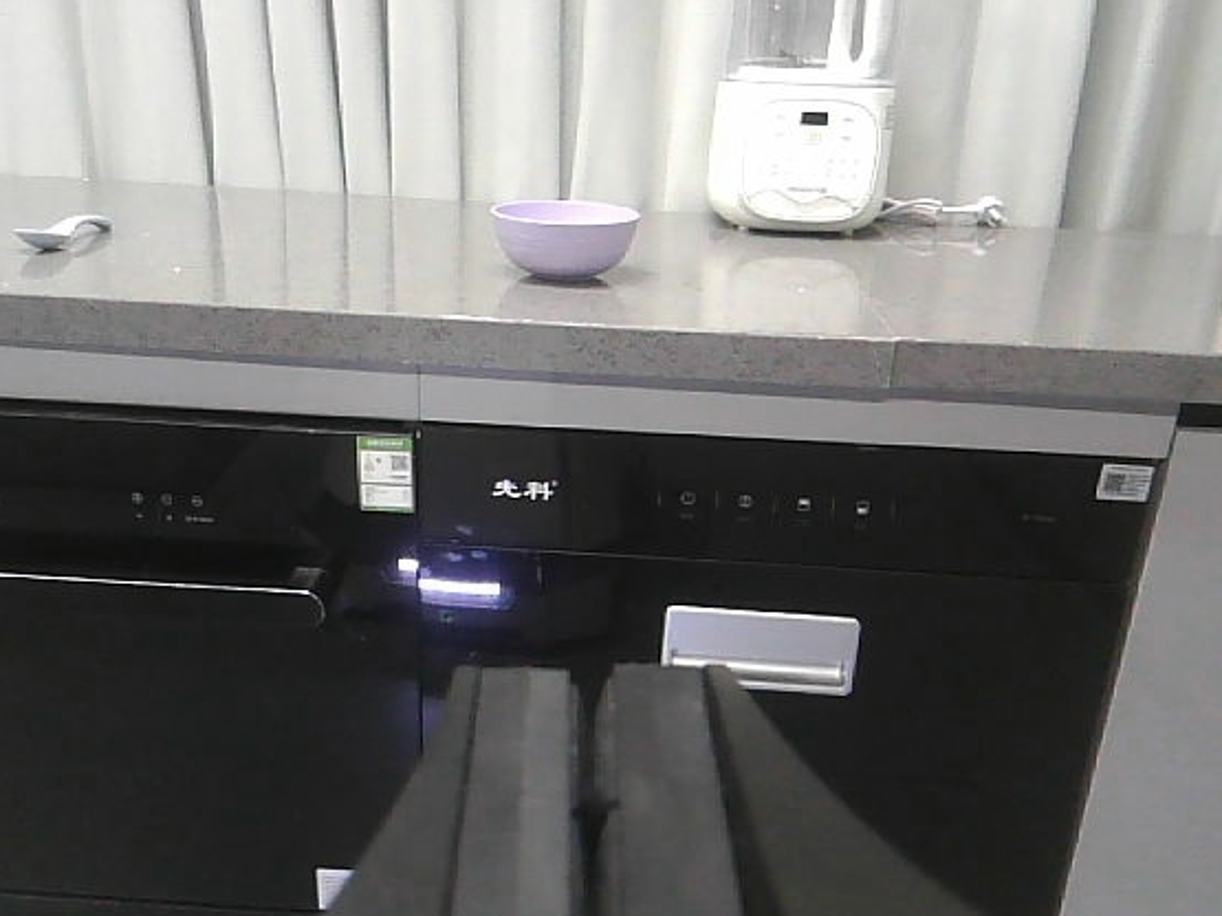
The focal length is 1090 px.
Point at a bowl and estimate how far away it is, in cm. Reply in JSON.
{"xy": [564, 238], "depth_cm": 92.0}
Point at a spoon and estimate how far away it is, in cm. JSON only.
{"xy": [58, 234], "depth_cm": 98.8}
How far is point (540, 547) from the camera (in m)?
0.90
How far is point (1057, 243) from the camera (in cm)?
127.4
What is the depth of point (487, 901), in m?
0.08
